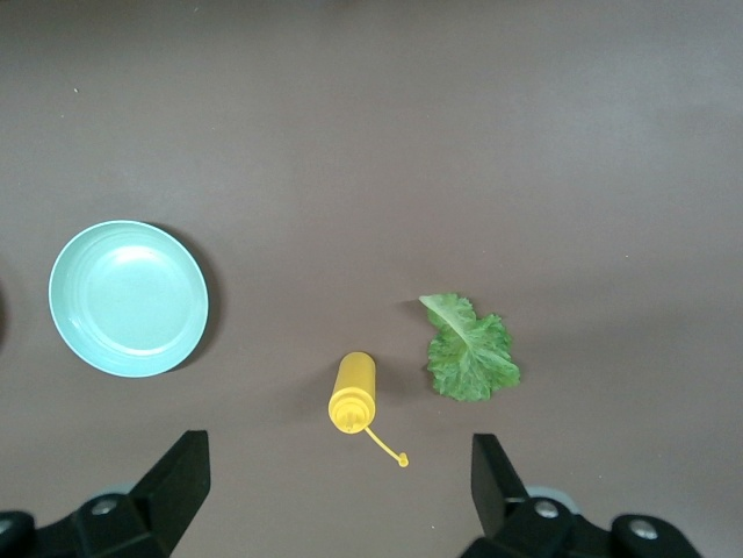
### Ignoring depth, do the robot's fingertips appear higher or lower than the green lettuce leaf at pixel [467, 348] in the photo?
The robot's fingertips are lower in the photo.

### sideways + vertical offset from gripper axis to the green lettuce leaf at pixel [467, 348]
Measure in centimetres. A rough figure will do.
The alignment correction needed for the green lettuce leaf at pixel [467, 348] in the tool frame is 13 centimetres to the right and 7 centimetres down.

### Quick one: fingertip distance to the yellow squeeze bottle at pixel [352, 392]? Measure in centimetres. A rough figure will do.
Looks like 30 centimetres.

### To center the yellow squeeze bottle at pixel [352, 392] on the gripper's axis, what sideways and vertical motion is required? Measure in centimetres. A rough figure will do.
You'd move 1 centimetre to the left and 9 centimetres down.

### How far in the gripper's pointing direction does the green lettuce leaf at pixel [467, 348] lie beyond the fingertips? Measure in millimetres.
That'd be 397 millimetres.

